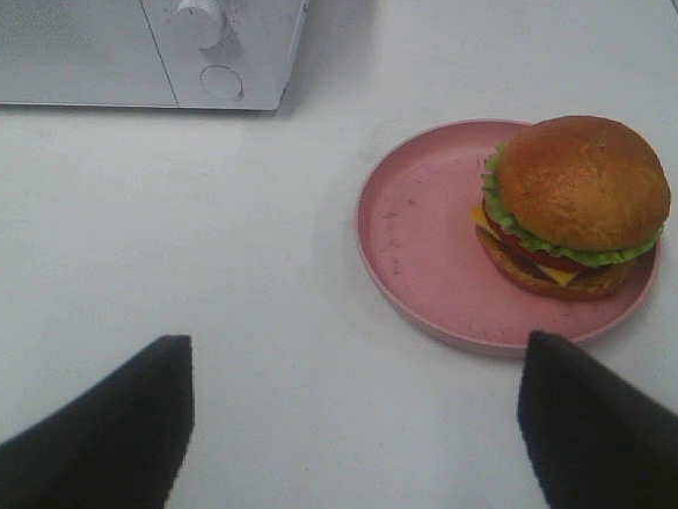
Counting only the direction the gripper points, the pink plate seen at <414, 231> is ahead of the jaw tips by 12 in.
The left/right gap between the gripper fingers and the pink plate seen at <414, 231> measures 2 in right.
